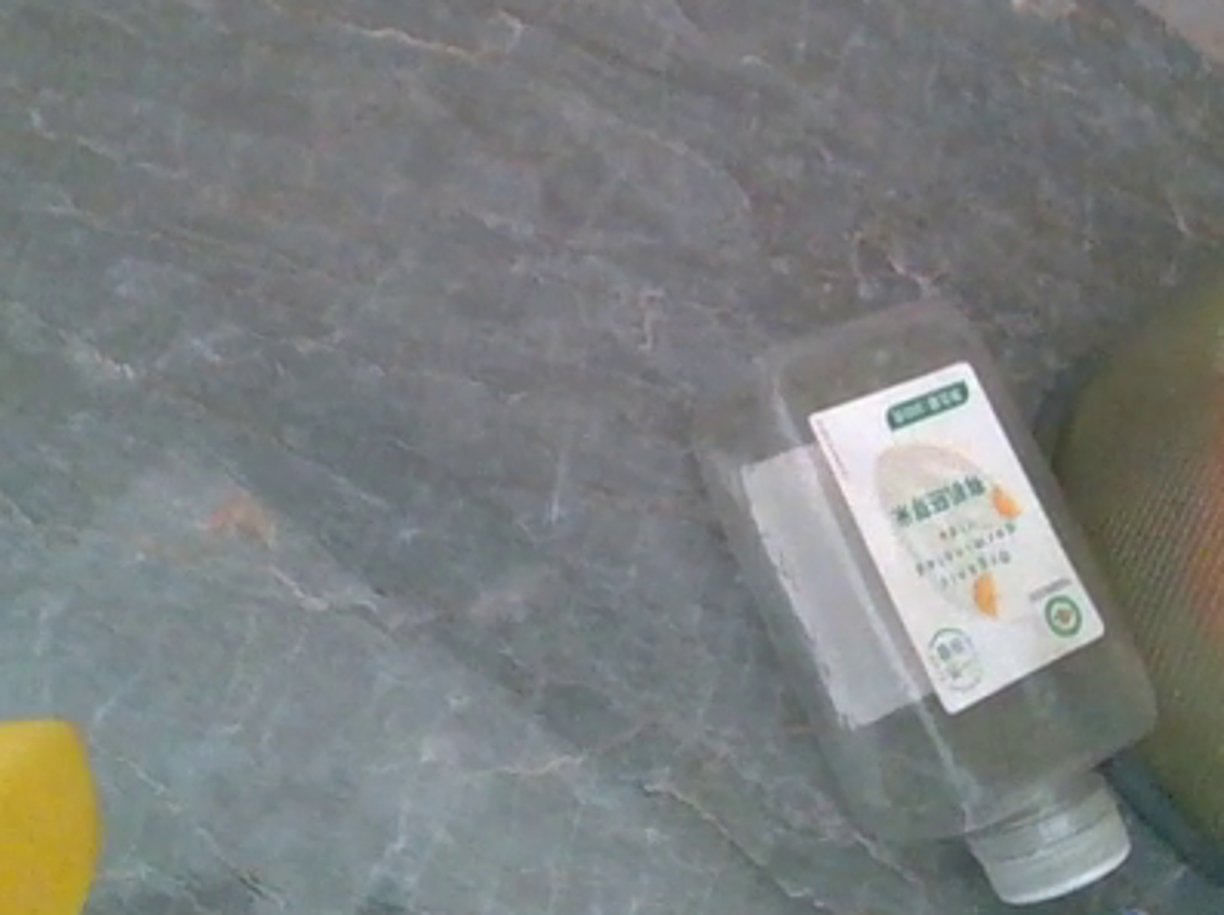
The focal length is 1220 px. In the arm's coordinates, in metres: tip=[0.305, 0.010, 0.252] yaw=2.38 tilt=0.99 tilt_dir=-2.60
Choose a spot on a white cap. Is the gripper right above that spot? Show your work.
White cap: pixel (1055, 848)
Spot straight below the gripper: (317, 885)
Offset right in the image ≈ 0.183 m
Offset up in the image ≈ 0.009 m
Image right, in the arm's axes = (cos(yaw), sin(yaw)) = (cos(2.38), sin(2.38)) = (-0.724, 0.690)
Image up, in the arm's axes = (-sin(yaw), cos(yaw)) = (-0.690, -0.724)
Move = offset right × image right + offset up × image up = 0.183 × (-0.724, 0.690) + 0.009 × (-0.690, -0.724) = (-0.139, 0.120) m
Goal = tip + move = (0.305, 0.010) + (-0.139, 0.120) = (0.166, 0.130) m
Distance to move = √((-0.139)² + 0.120²) = 0.184 m
Lined up (within 0.02 m)? 0.184 ≥ 0.02, so no
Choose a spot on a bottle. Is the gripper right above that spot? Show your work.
Bottle: pixel (960, 654)
Spot straight below the gripper: (317, 885)
Offset right in the image ≈ 0.153 m
Offset up in the image ≈ 0.056 m
Image right, in the arm's axes = (cos(yaw), sin(yaw)) = (cos(2.38), sin(2.38)) = (-0.724, 0.690)
Image up, in the arm's axes = (-sin(yaw), cos(yaw)) = (-0.690, -0.724)
Move = offset right × image right + offset up × image up = 0.153 × (-0.724, 0.690) + 0.056 × (-0.690, -0.724) = (-0.149, 0.065) m
Goal = tip + move = (0.305, 0.010) + (-0.149, 0.065) = (0.156, 0.075) m
Distance to move = √((-0.149)² + 0.065²) = 0.163 m
Lined up (within 0.02 m)? 0.163 ≥ 0.02, so no
